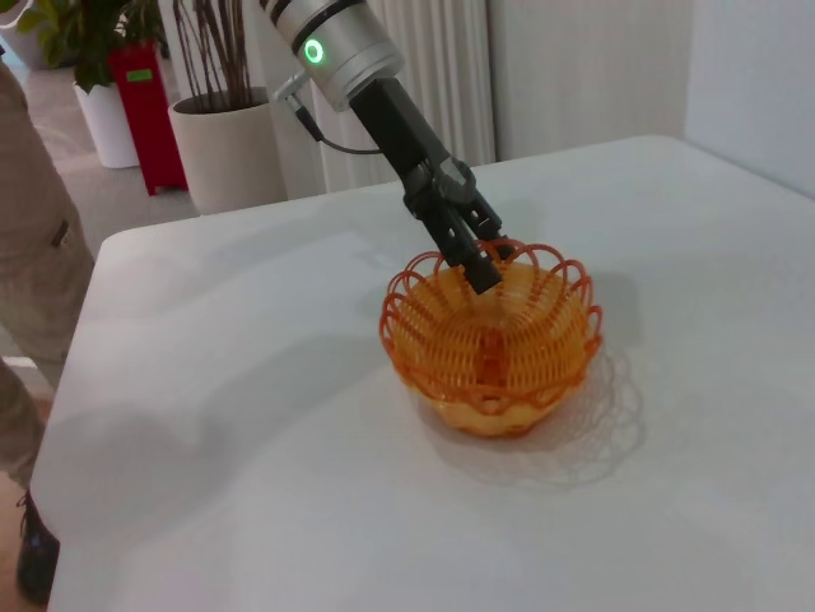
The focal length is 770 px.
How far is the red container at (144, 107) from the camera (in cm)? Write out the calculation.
Physical span ≈ 51.5 cm
Edges: (130, 44), (162, 189)
Span in the image = √((162 − 130)² + (189 − 44)²) = 148 px
Distance = focal length × physical span ÷ span in the image = 770 × 51.5 ÷ 148 = 267.9 cm
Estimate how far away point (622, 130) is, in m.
1.31
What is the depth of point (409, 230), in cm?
67.0
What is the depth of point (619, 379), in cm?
43.9
